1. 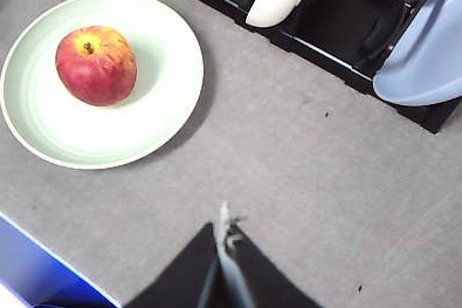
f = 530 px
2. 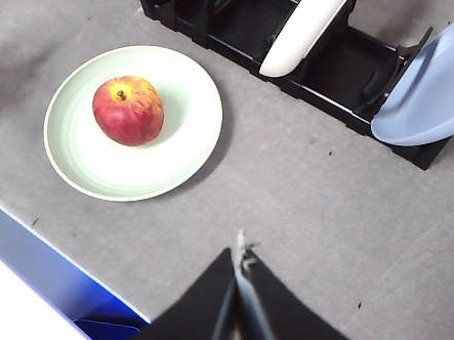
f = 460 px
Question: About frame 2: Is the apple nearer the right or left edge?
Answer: left

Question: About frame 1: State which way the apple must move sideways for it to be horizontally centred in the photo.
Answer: right

